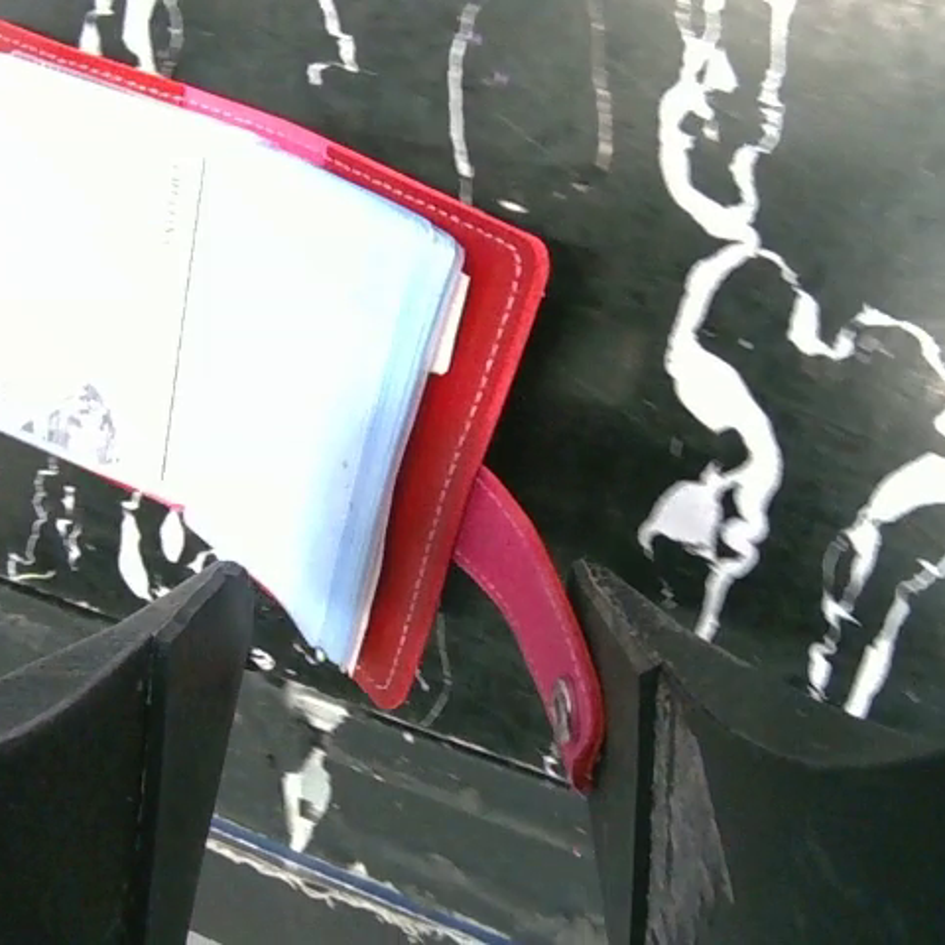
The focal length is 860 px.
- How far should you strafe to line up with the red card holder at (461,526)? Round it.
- 1 centimeter right
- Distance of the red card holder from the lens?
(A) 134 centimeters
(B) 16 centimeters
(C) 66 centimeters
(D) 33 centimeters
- (B)
